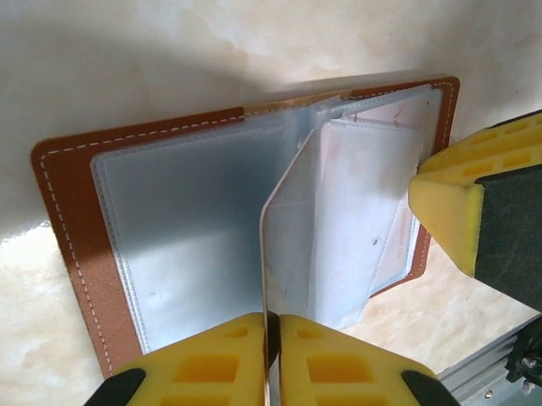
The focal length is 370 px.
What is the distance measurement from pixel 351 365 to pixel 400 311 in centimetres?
16.2

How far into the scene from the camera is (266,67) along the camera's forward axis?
11.4 centimetres

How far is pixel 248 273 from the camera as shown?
135mm

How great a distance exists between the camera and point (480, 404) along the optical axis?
0.368 m

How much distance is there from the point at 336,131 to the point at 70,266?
9.2 cm

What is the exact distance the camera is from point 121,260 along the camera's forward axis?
4.35 inches

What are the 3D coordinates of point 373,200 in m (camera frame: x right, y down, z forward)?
(0.041, -0.001, 0.148)

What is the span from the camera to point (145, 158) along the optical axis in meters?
0.103

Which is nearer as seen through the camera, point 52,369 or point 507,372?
point 52,369

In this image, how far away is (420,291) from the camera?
21.9 centimetres

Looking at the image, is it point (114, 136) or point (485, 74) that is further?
point (485, 74)

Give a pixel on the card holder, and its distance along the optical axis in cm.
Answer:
(66,241), 10.2 cm

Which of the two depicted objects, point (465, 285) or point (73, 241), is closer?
point (73, 241)

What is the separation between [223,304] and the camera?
13.5cm

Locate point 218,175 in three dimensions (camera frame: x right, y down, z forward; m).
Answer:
(-0.016, -0.008, 0.115)

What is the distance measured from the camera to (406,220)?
0.170 metres

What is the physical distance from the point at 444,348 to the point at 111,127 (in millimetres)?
274

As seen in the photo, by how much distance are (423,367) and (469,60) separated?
0.462ft
